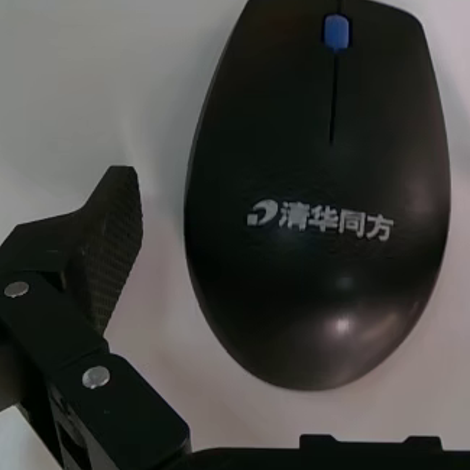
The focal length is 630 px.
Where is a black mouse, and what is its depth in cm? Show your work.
Position in the image: (320, 154)
Opposite edges: (189, 175), (449, 207)
Apparent span = √((449 - 189)² + (207 - 175)²) = 262 px
Real span ≈ 6.3 cm
Depth = focal length × real span / apparent span = 630 × 6.3 / 262 = 15.1 cm
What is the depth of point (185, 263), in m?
0.16
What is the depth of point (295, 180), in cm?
14.3
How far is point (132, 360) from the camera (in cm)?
15.1
